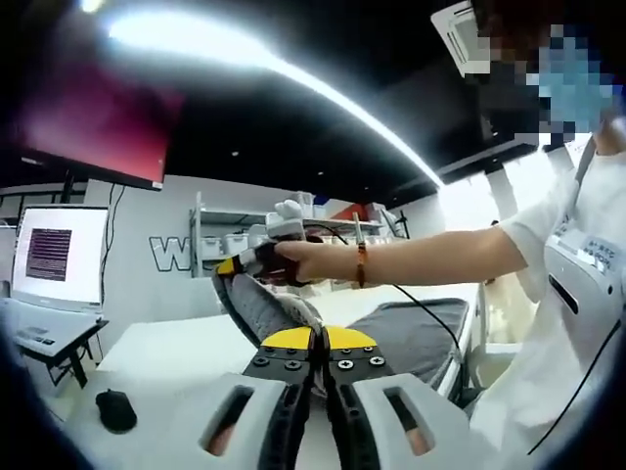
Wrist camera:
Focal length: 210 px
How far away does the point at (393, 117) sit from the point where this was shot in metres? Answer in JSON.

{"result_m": 2.50}

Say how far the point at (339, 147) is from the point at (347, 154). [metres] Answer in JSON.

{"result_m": 0.27}

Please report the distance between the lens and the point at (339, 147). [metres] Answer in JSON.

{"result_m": 3.11}

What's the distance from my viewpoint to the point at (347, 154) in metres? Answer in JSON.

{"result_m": 3.33}

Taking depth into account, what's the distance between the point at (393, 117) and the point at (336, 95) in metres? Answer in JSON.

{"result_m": 1.21}

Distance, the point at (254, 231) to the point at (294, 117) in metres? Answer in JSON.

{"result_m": 1.57}

